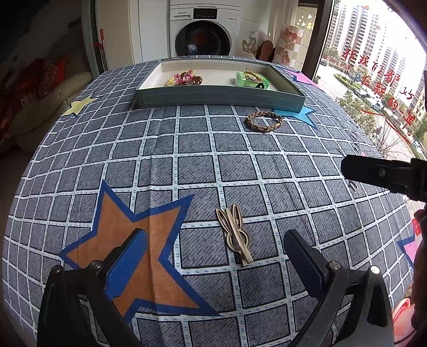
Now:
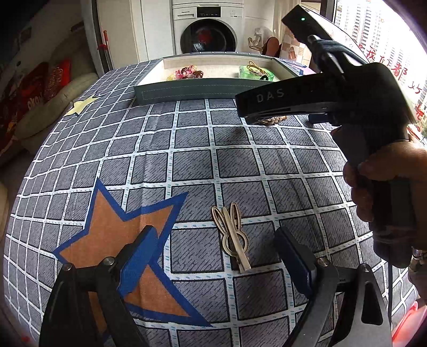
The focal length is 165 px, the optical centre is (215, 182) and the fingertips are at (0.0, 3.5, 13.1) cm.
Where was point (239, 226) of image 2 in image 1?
[241, 225]
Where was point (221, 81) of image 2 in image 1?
[220, 88]
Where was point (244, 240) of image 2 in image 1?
[245, 237]
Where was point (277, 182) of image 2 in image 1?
[273, 186]
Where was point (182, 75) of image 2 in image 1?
[182, 80]
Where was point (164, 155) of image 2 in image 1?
[169, 159]
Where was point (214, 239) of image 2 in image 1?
[220, 236]
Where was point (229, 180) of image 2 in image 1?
[230, 184]
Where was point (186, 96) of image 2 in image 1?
[187, 101]
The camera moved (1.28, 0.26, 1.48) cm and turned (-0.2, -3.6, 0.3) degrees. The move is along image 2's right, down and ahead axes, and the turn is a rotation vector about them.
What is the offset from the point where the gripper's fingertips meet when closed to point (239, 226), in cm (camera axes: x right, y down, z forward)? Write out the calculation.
Match in image 1: (241, 225)
Lens distortion: small
Corrected for the turn = (241, 225) rotated by (0.2, 3.6, -0.3) degrees = (252, 225)
Shift in x = 252 - 239 = 13 px
Pixels from centre = 252 - 215 = 37 px
Depth = (focal length * move right - pixels from centre * move ahead) / shift = (165 * 1.28 - 37 * 1.48) / 13 = (211.2 - 54.76) / 13 = 156.44 / 13 = 12.0 cm
Right of the camera = (x - centre x) * depth / focal length = (239 - 215) * 12.0 / 165 = 1.7 cm
Down from the camera = (y - centre y) * depth / focal length = (226 - 182) * 12.0 / 165 = 3.2 cm
Offset = (right, down, depth) - fingertips = (1.7, 3.2, 12.0) - (0.0, 3.5, 13.1) = (1.7, -0.3, -1.1) cm
Would closing now pinch that exact spot? yes
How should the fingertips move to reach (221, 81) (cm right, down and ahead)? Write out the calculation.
Match in image 1: (220, 88)
Lens distortion: too large to triangulate
Estimated depth ~ 20.8 cm
Right of the camera ~ 0.8 cm
Down from the camera ~ -14.7 cm
Offset = (right, down, depth) - fingertips = (0.8, -14.7, 20.8) - (0.0, 3.5, 13.1) = (0.8, -18.2, 7.7) cm
Would closing now pinch that exact spot? no
